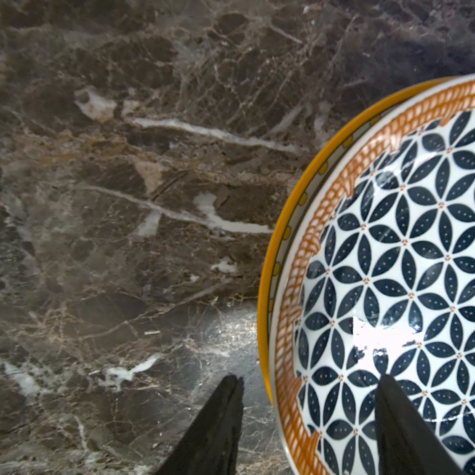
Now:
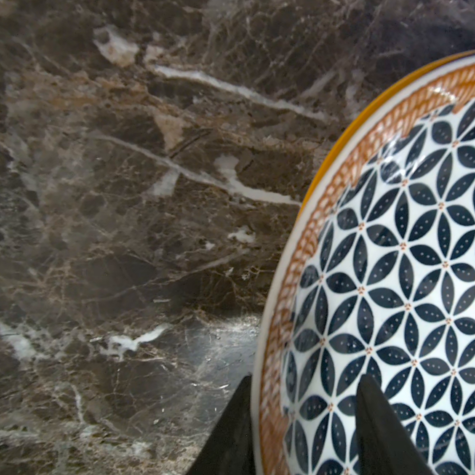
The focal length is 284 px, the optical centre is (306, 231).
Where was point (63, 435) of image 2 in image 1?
[69, 463]
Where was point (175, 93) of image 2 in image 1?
[152, 141]
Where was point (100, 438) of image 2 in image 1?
[104, 464]
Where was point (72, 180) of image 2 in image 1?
[63, 229]
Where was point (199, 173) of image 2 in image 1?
[180, 212]
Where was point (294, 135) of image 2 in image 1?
[268, 168]
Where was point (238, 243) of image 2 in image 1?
[221, 274]
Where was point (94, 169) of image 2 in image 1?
[83, 216]
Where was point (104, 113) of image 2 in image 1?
[88, 165]
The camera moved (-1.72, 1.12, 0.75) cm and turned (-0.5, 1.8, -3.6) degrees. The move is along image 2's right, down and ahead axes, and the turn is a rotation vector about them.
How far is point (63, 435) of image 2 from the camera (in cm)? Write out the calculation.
Match in image 1: (69, 463)
Lens distortion: small, but non-square pixels can throw off triangulation
Estimated depth ≈ 13.8 cm
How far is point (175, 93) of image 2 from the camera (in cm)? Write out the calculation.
Match in image 1: (152, 141)
Lens distortion: small, but non-square pixels can throw off triangulation
Estimated depth ≈ 12.8 cm
